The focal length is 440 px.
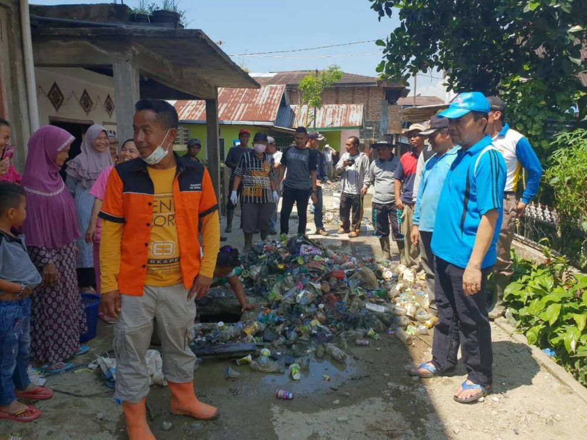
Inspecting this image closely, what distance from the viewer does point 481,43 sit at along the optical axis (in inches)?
269

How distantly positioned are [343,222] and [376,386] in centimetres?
578

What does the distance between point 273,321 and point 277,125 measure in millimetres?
18317

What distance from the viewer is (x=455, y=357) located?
3.49 metres

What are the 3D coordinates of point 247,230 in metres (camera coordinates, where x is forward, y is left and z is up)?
(7.03, 0.74, -0.17)

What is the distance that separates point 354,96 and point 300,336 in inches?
1212

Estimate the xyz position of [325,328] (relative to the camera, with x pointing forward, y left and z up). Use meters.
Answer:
(4.34, -0.32, -1.08)

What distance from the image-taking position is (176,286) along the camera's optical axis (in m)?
2.61

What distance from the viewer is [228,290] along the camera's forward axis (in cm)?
508

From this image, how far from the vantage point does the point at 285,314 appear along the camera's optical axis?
4672 millimetres

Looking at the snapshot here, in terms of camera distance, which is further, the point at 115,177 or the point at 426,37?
the point at 426,37

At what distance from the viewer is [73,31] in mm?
4676

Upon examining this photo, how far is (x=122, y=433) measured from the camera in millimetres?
2775

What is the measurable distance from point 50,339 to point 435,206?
3.51 metres

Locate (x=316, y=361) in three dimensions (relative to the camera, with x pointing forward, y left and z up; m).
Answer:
(3.89, -0.21, -1.26)

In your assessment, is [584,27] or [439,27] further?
[439,27]

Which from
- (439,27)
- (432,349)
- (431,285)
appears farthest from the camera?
(439,27)

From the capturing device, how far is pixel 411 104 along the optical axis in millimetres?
44031

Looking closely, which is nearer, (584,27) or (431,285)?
(431,285)

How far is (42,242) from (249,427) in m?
2.07

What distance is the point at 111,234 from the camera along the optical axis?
2.47 metres

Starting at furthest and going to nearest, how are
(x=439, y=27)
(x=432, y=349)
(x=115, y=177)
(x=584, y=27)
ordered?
1. (x=439, y=27)
2. (x=584, y=27)
3. (x=432, y=349)
4. (x=115, y=177)

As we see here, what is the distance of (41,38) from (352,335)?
4612 millimetres
